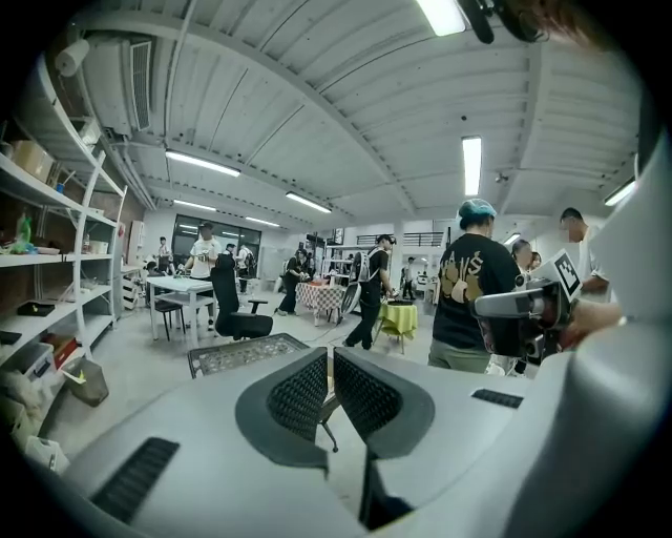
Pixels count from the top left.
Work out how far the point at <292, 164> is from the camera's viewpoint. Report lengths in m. 2.46 m
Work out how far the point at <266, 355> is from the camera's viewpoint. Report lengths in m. 0.74 m
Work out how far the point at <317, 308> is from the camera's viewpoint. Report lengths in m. 2.93 m
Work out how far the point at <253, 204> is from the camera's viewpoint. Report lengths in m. 4.39 m
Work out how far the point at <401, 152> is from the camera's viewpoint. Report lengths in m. 1.88 m
